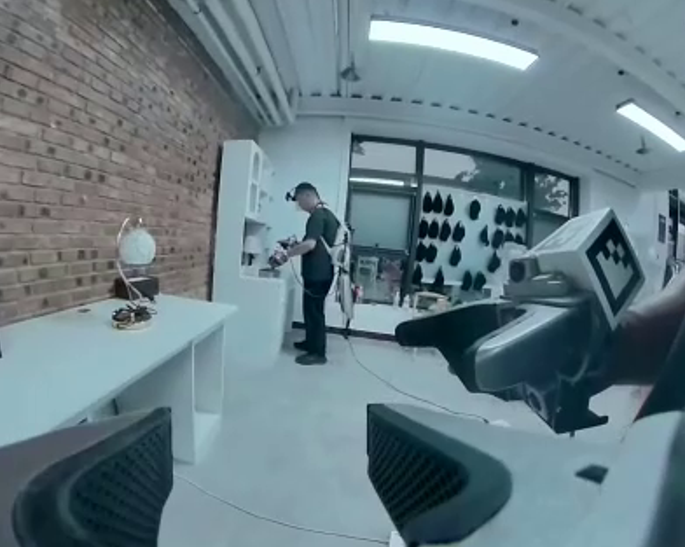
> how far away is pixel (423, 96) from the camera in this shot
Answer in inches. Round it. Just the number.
111
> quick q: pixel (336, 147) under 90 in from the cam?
no
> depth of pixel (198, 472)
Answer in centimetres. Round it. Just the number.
89
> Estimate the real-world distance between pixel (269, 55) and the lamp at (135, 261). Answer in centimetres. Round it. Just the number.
189
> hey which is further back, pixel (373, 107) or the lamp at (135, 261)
pixel (373, 107)
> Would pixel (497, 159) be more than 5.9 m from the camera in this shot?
no
